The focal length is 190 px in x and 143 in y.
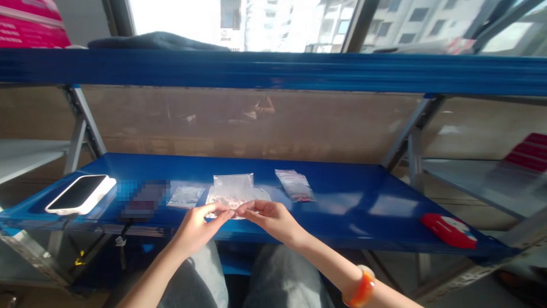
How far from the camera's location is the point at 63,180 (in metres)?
0.457

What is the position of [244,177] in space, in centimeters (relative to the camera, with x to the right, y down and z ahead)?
(-5.1, 5.4, 32.5)

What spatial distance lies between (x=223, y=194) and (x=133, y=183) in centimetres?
26.9

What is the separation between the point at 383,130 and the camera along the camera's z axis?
125.6cm

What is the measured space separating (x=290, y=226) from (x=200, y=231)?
0.439 feet

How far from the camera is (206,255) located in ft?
1.343

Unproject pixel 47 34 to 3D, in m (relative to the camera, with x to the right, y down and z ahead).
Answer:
(-0.330, -0.236, 0.198)

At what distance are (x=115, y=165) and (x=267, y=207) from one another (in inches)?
30.02

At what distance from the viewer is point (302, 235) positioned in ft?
0.955

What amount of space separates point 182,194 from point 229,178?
0.789 feet

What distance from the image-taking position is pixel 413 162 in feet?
2.408

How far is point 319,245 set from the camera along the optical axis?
0.949 ft

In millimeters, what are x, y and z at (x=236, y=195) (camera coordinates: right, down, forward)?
(-102, 150, 508)

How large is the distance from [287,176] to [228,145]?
831mm

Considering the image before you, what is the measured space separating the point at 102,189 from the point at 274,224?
457 mm

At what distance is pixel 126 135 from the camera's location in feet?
3.626

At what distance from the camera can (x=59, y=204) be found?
1.189 feet

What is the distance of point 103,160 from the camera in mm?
630
